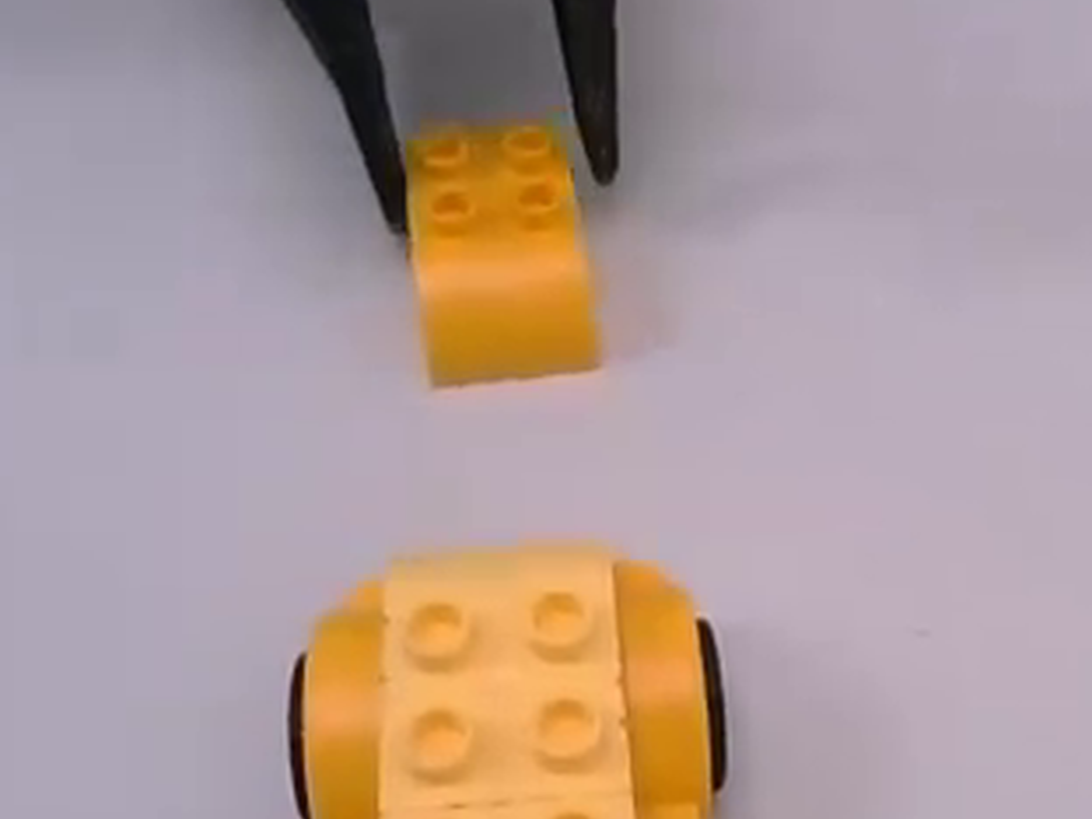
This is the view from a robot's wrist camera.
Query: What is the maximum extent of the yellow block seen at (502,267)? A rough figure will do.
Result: Approx. 5 cm.
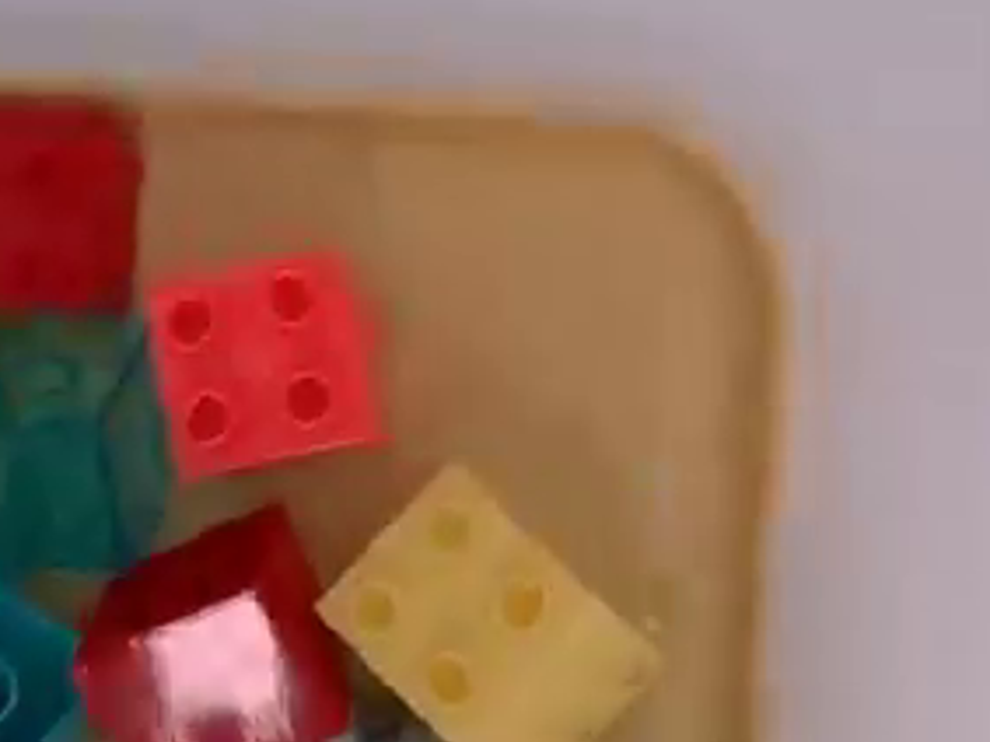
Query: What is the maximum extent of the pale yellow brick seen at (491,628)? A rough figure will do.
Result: Approx. 5 cm.
